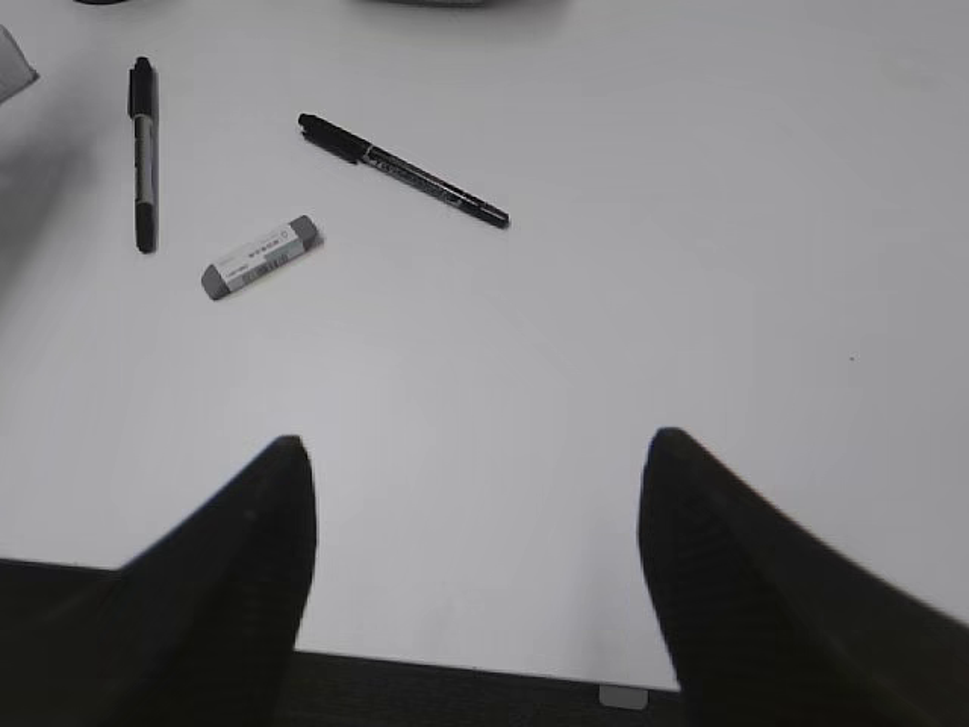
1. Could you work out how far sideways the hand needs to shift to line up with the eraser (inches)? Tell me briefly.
Estimate: 4.3 inches to the left.
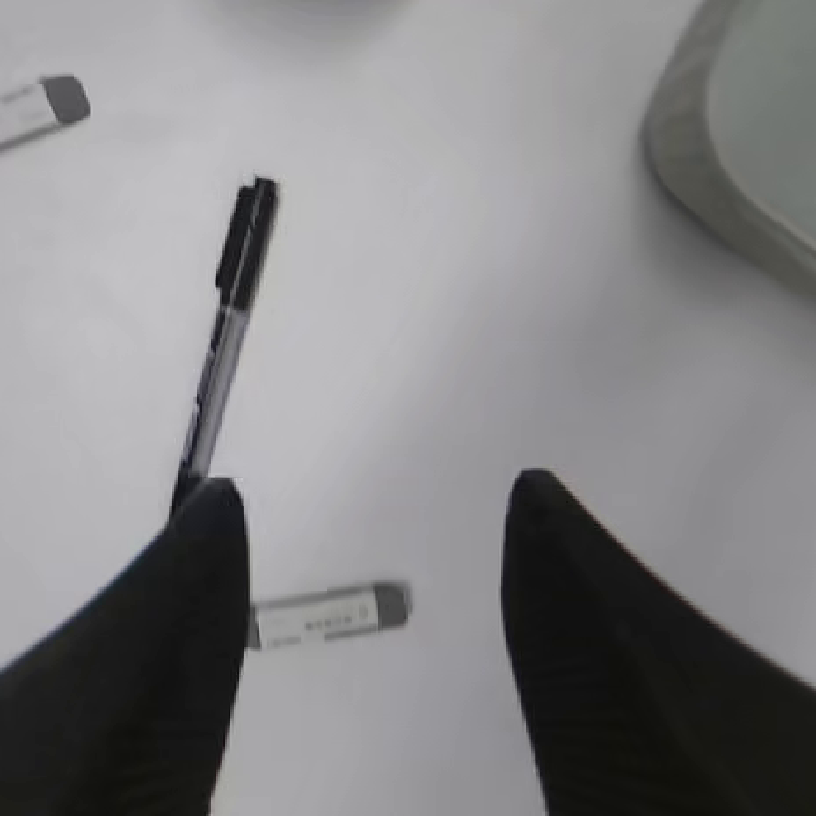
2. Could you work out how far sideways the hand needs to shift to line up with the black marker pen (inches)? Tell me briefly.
Estimate: 2.1 inches to the left.
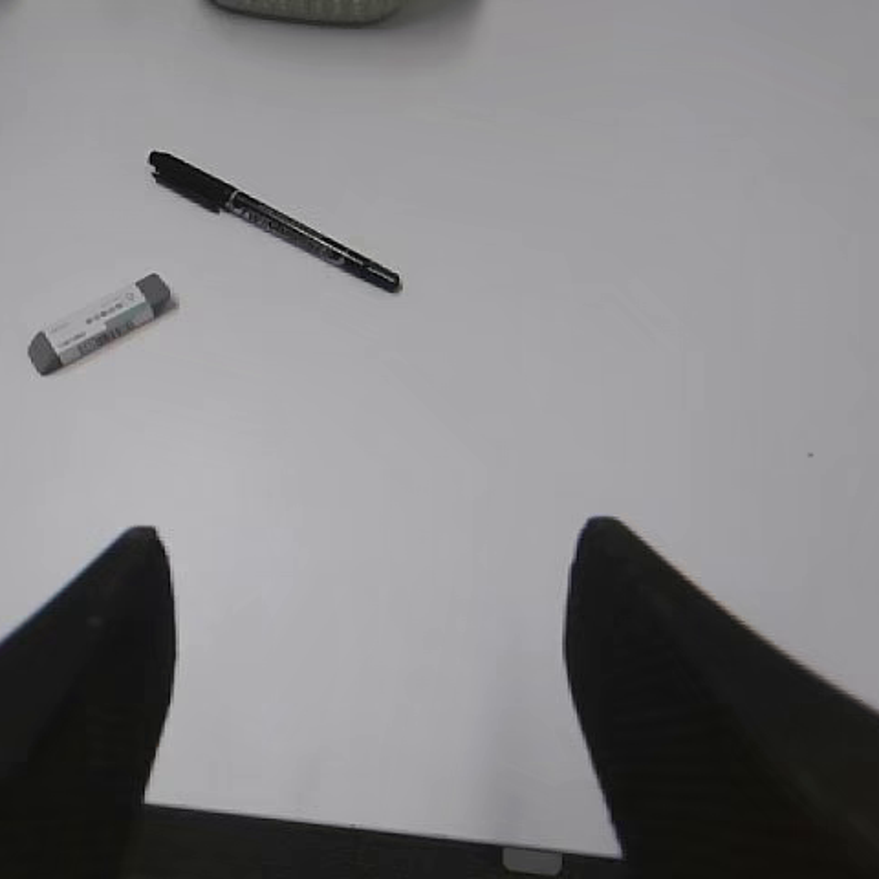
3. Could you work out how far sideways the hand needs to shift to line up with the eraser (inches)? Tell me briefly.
Estimate: 4.4 inches to the left.
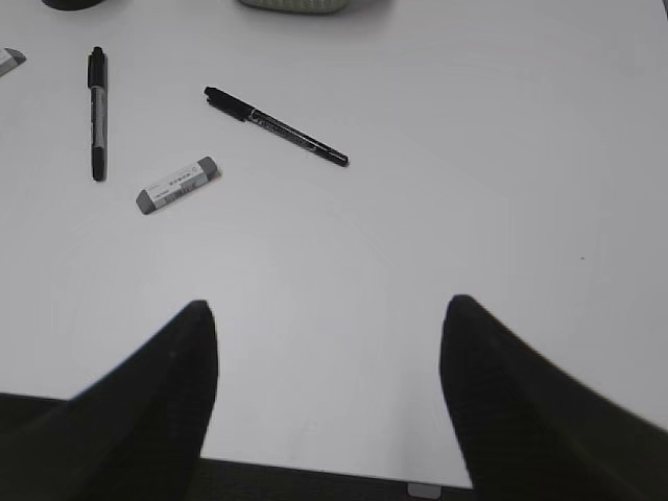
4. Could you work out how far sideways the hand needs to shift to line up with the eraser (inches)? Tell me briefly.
Estimate: 4.3 inches to the left.
